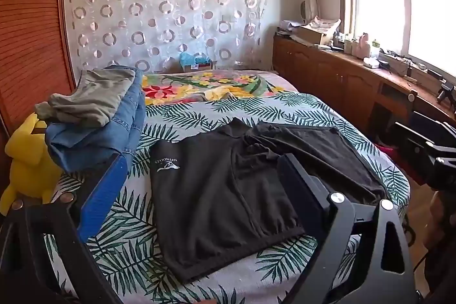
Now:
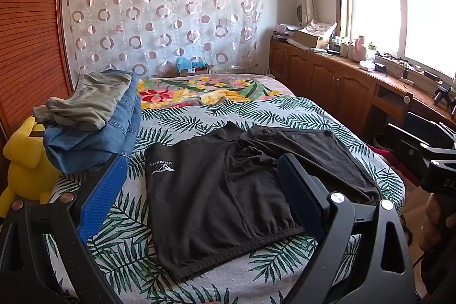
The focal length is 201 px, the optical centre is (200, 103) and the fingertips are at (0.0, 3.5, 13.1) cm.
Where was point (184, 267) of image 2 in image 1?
[190, 267]
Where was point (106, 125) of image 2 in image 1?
[110, 121]
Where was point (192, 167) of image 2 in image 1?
[198, 164]
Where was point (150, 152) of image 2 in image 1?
[155, 149]
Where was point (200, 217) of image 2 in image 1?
[206, 216]
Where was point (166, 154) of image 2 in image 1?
[171, 151]
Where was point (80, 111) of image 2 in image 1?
[83, 108]
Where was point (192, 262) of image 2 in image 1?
[198, 262]
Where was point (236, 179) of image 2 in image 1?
[242, 177]
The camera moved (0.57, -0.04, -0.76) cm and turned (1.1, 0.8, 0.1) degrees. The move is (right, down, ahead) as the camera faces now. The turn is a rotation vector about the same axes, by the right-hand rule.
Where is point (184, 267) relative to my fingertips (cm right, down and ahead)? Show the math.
Same point in image 1: (190, 267)
Lens distortion: too large to triangulate
Estimated depth ≈ 18.2 cm
Right of the camera ≈ -2.0 cm
Down from the camera ≈ 19.8 cm
Offset = (right, down, depth) - fingertips = (-2.0, 19.8, 18.2) - (0.0, 3.5, 13.1) = (-2.0, 16.3, 5.1) cm
If I closed now, would that point be between the fingertips? no
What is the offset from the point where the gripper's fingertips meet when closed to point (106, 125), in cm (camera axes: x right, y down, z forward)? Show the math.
Same point in image 1: (110, 121)
Lens distortion: small
Corrected for the turn = (110, 121) rotated by (-1.1, -0.8, -0.1) degrees = (106, 125)
Parallax in x = 106 - 106 = 0 px, too small to triangulate
Estimated depth ≈ 33.1 cm
Right of the camera ≈ -16.9 cm
Down from the camera ≈ 4.0 cm
Offset = (right, down, depth) - fingertips = (-16.9, 4.0, 33.1) - (0.0, 3.5, 13.1) = (-16.9, 0.5, 20.0) cm
If I closed now, would that point be between the fingertips? no
